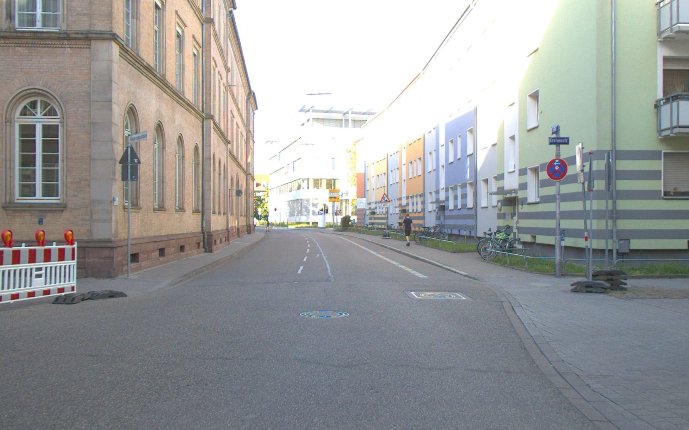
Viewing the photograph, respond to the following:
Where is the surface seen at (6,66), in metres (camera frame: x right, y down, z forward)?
(-8.56, -3.59, 15.89)

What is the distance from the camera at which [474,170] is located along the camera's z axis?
3277 centimetres

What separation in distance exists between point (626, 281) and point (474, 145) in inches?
763

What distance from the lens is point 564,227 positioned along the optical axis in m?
20.9

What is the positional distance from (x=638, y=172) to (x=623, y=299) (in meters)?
7.45

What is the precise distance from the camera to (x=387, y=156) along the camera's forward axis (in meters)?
63.5

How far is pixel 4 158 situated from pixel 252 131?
179 feet

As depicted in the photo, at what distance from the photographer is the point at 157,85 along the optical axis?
20.4 m

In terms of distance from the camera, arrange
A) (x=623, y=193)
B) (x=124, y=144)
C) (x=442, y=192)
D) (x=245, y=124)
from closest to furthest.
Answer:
(x=124, y=144), (x=623, y=193), (x=442, y=192), (x=245, y=124)

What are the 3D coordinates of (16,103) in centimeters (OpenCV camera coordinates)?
(-835, -271, 1597)

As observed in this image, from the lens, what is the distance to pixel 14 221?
15.9m

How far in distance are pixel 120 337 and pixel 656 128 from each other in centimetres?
1653

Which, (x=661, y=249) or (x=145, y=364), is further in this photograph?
(x=661, y=249)

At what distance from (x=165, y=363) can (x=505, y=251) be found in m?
18.6

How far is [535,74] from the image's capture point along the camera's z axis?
2364 centimetres

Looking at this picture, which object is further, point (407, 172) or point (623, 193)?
point (407, 172)

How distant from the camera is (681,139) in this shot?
18.5 metres

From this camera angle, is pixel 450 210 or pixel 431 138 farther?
pixel 431 138

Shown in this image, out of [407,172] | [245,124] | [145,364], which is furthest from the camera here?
[245,124]

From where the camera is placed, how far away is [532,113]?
24390 mm

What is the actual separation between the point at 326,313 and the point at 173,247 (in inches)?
544

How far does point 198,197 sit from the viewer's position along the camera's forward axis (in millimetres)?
27700

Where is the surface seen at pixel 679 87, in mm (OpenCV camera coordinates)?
(9489, -3456, 17527)
